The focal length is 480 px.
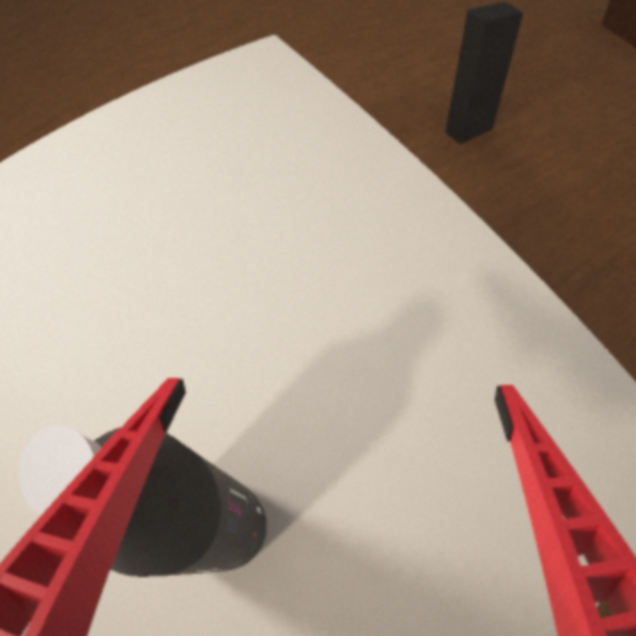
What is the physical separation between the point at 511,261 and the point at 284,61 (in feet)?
1.263

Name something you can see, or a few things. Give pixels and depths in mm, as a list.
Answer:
- bottle (165, 509): 167 mm

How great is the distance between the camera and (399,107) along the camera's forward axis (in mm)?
1524

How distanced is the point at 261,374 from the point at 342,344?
0.217 feet

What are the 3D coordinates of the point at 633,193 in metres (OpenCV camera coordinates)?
(1.020, -0.393, 1.301)

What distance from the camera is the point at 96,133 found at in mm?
513

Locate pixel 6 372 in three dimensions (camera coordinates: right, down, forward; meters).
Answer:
(-0.281, 0.054, 0.374)

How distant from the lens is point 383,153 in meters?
0.464

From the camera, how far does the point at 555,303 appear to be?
37.3 centimetres

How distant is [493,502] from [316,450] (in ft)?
0.424

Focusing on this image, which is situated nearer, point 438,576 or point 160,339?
point 438,576

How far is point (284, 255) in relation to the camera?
41.2 cm

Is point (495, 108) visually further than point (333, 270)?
Yes

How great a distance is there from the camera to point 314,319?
38.2 cm

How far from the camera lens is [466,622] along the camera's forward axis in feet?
0.881

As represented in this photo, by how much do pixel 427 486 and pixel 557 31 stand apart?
2.323 m

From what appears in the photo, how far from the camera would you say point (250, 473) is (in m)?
0.328
